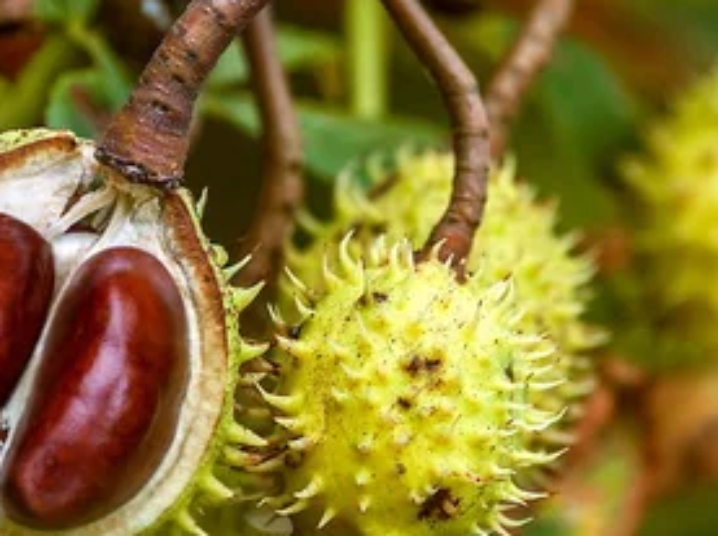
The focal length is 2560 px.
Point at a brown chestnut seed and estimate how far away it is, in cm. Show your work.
Location: (99, 394)
Edge pixels: (53, 526), (149, 255)
Size in pixels = √((149 − 53)² + (526 − 255)²) = 288 px
True size ≈ 3.2 cm
Depth = focal length × true size ÷ size in pixels = 2560 × 3.2 ÷ 288 = 28.4 cm
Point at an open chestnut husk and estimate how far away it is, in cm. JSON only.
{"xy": [27, 363], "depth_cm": 29.4}
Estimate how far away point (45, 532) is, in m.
0.285
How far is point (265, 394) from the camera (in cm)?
29.8
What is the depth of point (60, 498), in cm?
28.2
